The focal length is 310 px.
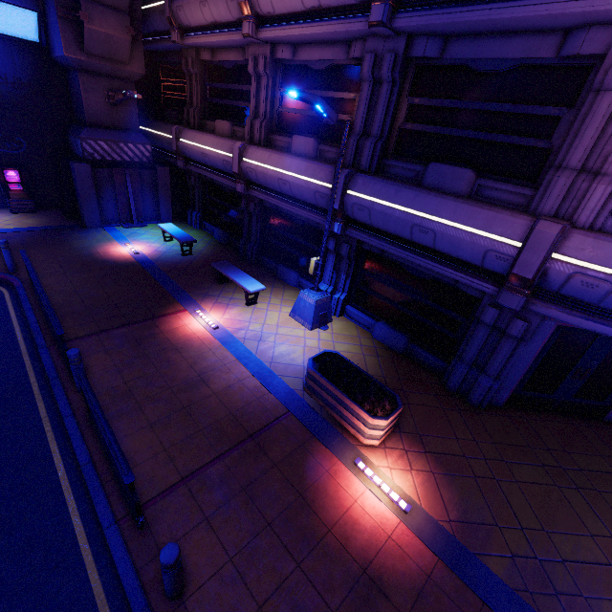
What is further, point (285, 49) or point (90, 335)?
point (285, 49)

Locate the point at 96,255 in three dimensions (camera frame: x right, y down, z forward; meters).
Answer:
(-8.21, -1.96, 11.97)

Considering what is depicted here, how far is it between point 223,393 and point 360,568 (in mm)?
4137

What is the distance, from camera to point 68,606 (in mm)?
3906

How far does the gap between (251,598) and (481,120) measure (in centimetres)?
964

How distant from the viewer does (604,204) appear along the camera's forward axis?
541 centimetres

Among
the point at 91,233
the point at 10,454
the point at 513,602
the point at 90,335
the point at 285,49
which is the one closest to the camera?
the point at 513,602

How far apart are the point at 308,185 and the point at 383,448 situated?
7254 mm

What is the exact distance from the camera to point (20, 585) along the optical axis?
4.00 metres

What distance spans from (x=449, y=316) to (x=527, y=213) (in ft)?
10.0

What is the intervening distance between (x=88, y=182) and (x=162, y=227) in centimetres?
363

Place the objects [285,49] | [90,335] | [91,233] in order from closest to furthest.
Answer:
[90,335], [285,49], [91,233]

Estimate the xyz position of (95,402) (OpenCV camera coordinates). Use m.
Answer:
(-3.34, 1.52, 4.85)

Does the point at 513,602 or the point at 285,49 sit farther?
the point at 285,49

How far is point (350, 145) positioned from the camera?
855 centimetres

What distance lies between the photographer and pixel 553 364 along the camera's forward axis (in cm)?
748

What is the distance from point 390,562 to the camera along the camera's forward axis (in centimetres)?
469

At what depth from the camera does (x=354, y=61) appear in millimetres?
8375

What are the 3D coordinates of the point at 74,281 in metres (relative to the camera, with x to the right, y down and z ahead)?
(-7.68, -0.81, 10.13)

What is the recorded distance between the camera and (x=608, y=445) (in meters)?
7.48

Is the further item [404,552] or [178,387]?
[178,387]

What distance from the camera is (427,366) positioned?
8984 mm

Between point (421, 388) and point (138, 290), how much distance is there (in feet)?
30.8
